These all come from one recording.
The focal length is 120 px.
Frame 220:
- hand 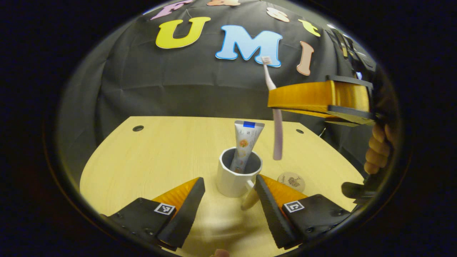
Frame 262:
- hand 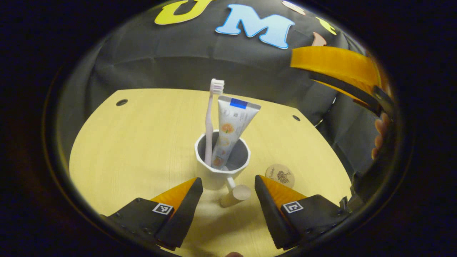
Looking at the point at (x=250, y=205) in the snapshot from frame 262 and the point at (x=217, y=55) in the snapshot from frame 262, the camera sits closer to the point at (x=250, y=205) in the snapshot from frame 262.
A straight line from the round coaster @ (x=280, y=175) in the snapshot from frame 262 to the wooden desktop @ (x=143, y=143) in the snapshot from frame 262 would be 37 cm long.
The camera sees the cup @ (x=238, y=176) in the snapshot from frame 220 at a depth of 18 cm.
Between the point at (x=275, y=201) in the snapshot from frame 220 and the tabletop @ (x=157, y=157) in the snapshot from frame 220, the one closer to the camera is the point at (x=275, y=201) in the snapshot from frame 220.
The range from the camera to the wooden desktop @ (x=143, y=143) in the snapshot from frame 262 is 24 cm.
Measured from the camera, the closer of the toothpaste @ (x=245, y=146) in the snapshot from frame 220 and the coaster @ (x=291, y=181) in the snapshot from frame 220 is the toothpaste.
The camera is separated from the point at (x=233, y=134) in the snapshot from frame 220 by 49 cm.
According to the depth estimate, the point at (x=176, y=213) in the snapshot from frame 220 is 6 cm from the camera.
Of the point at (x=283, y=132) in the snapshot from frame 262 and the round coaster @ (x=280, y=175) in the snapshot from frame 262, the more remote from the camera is the point at (x=283, y=132) in the snapshot from frame 262.
